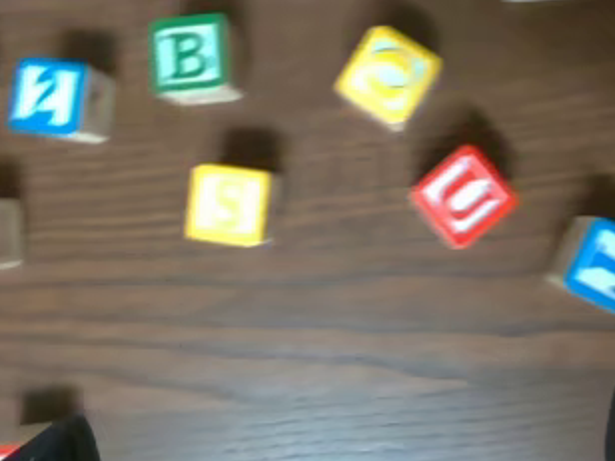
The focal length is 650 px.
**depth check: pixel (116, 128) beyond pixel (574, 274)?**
yes

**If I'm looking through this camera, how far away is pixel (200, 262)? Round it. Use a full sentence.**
Measured from the camera, pixel (200, 262) is 30 centimetres away.

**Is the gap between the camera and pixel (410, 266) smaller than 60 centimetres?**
yes

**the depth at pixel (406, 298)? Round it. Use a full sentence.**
The camera sees pixel (406, 298) at a depth of 28 centimetres.

